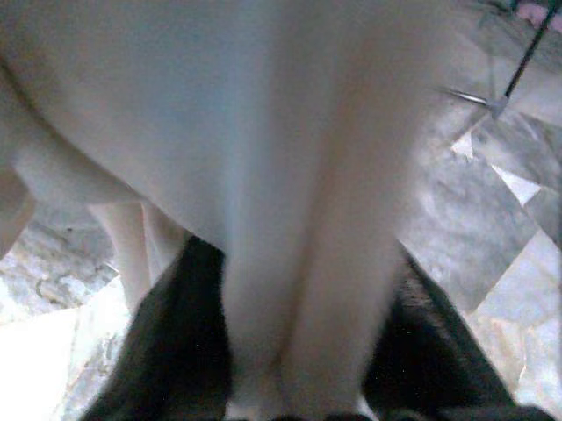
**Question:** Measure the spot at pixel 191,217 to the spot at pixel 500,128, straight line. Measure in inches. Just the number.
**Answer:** 44.6

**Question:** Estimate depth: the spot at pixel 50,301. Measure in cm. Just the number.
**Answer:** 68.6

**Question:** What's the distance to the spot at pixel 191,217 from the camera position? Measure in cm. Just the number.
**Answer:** 6.4

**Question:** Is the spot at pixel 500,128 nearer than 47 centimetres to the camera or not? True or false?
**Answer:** false

